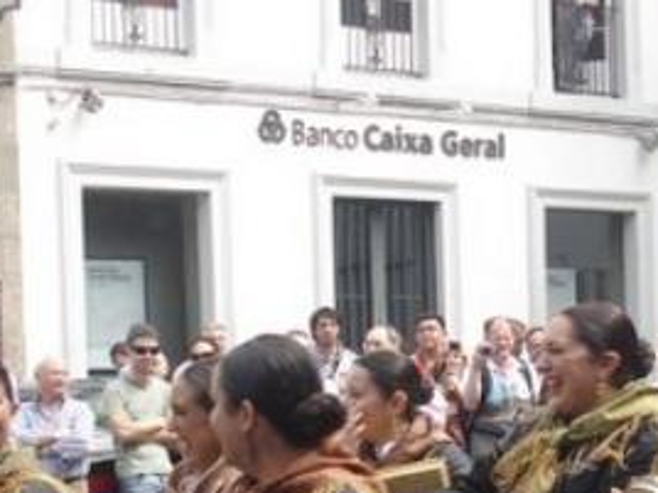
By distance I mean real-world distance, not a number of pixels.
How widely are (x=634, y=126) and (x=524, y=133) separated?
1.49 meters

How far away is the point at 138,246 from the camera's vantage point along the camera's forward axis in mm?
20032

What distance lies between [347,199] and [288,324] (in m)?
1.42

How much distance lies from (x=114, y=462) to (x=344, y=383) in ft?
17.7

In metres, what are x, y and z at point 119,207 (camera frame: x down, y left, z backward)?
(-0.35, 1.85, -19.92)

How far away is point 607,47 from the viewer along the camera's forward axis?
22585 millimetres

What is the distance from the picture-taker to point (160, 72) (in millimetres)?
19294

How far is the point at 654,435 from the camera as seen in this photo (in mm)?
6089

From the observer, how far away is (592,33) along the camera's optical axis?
22.4 metres

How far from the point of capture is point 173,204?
20.1 meters

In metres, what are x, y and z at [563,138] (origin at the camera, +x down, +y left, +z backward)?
(-1.08, -2.33, -21.90)

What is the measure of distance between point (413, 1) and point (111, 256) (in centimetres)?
385

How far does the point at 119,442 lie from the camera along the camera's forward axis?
13.4m

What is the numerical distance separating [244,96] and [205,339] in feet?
15.9

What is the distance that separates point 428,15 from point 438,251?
2243 mm

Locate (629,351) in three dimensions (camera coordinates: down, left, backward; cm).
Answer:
(30, -86, -632)

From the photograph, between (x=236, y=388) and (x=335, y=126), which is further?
(x=335, y=126)

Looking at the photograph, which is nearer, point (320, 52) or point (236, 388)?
point (236, 388)

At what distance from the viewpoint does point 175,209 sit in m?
20.2

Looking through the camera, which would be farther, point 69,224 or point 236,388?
point 69,224

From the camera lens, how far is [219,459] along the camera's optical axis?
6.29m
